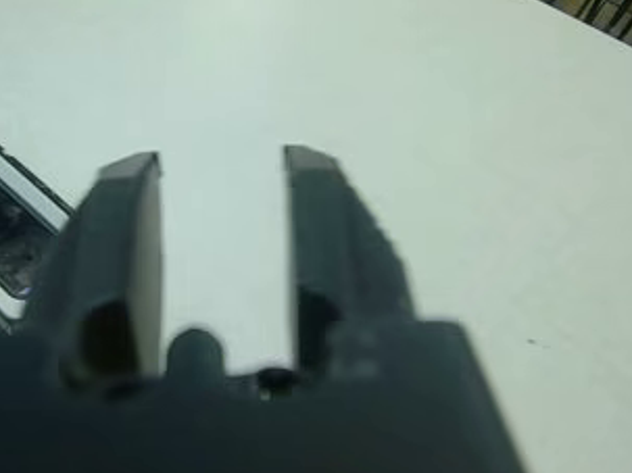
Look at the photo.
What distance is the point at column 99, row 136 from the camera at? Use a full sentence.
The range from the camera to the point at column 99, row 136 is 11.0 in.
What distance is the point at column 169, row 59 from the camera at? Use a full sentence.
The range from the camera to the point at column 169, row 59 is 13.6 in.
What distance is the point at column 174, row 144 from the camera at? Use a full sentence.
The range from the camera to the point at column 174, row 144 is 11.5 in.
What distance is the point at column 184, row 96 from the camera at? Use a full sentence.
The range from the camera to the point at column 184, row 96 is 12.8 in.
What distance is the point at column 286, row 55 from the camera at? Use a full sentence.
The range from the camera to the point at column 286, row 55 is 15.4 in.
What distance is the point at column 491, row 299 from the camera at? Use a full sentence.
The range from the camera to the point at column 491, row 299 is 11.6 in.
